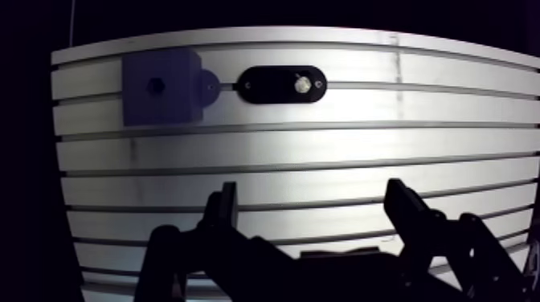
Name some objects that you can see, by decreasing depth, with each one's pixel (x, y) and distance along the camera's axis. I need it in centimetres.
black oval plate: [258, 84]; 35.1 cm
silver metal bolt: [303, 84]; 31.1 cm

